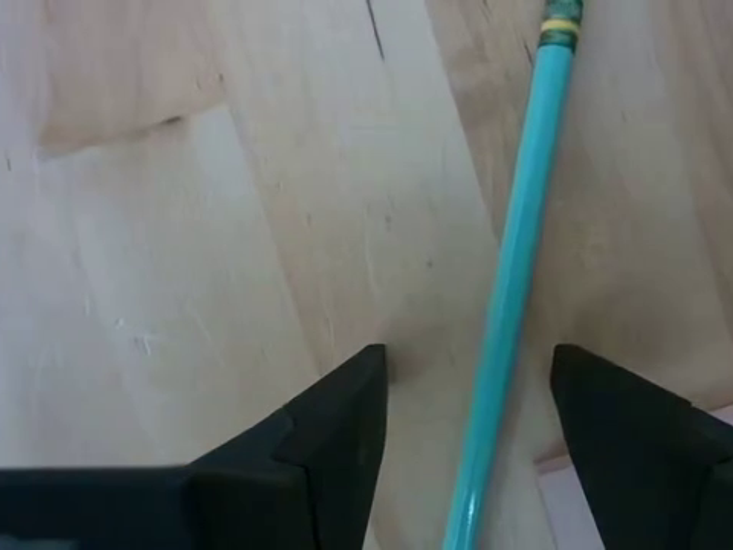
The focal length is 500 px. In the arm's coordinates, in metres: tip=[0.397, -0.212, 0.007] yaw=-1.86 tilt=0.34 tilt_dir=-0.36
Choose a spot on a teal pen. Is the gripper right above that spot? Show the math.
Teal pen: at (507, 320)
Spot straight below the gripper: (473, 363)
Offset right in the image ≈ 0.005 m
Offset up in the image ≈ 0.011 m
Image right, in the arm's axes = (cos(yaw), sin(yaw)) = (cos(-1.86), sin(-1.86)) = (-0.285, -0.958)
Image up, in the arm's axes = (-sin(yaw), cos(yaw)) = (0.958, -0.285)
Move = offset right · image right + offset up · image up = 0.005 · (-0.285, -0.958) + 0.011 · (0.958, -0.285) = (0.009, -0.008) m
Target = tip + move = (0.397, -0.212) + (0.009, -0.008) = (0.406, -0.220) m
Distance to move = √(0.009² + (-0.008)²) = 0.012 m
Lined up (within 0.02 m)? 0.012 < 0.02, so yes
